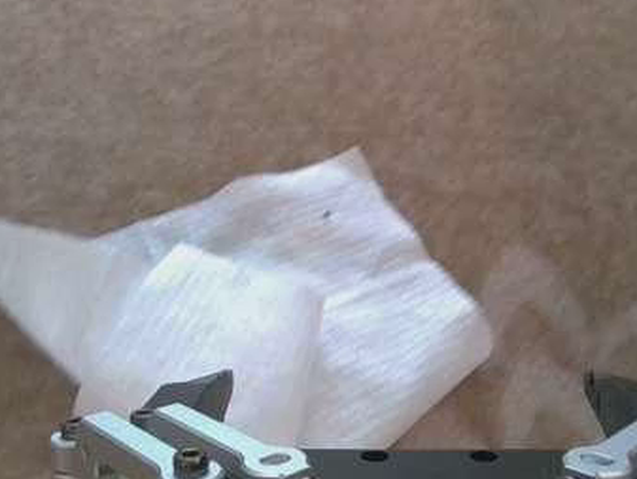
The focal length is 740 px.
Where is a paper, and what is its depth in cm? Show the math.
Location: (293, 281)
Edges: (40, 345), (457, 285)
Size in pixels = sqrt((457 - 40)^2 + (345 - 285)^2) = 421 px
Physical size ≈ 14.9 cm
Depth = focal length * physical size / size in pixels = 740 * 14.9 / 421 = 26.2 cm
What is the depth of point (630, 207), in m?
0.331
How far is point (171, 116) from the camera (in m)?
0.323
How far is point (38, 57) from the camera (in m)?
0.332
